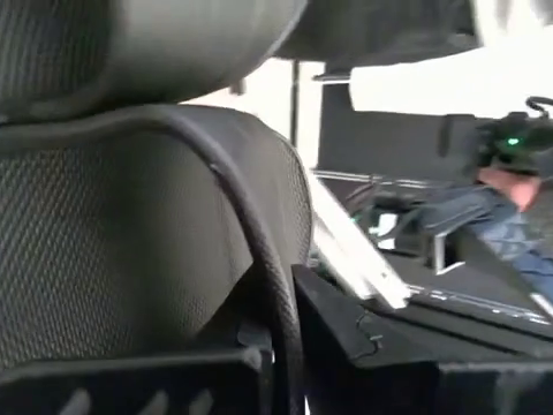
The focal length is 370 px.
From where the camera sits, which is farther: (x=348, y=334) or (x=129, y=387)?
(x=348, y=334)

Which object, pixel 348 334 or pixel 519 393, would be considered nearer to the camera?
pixel 519 393

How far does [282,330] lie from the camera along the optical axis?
0.240 ft

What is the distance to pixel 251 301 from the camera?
78mm

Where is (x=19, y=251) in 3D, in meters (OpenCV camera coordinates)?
(-0.069, 0.012, 0.094)

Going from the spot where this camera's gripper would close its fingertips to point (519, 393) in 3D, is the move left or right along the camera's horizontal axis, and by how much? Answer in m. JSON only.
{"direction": "right", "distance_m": 0.022}

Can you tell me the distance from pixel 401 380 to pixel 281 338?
1.23 inches

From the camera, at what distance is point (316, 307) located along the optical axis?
7.8 centimetres

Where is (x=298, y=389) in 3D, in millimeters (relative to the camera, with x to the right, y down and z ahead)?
(4, 36, 74)

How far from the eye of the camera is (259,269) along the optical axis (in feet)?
0.264

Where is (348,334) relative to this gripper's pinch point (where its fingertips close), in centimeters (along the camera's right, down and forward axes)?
(1.1, 0.2, -4.4)

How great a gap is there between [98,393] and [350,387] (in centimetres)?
4.1

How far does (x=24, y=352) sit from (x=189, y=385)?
0.302ft

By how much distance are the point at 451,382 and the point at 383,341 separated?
0.028m

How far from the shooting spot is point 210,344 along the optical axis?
60mm

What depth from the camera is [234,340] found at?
6.2 cm

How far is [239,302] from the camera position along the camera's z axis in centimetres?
7.7

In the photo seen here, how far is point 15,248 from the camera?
0.307 ft

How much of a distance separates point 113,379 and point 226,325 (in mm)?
34

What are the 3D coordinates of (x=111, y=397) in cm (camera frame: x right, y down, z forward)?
(-1.6, 1.8, 3.4)

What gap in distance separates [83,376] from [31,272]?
0.080 meters

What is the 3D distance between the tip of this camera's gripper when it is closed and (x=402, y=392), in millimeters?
66

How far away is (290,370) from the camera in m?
0.073
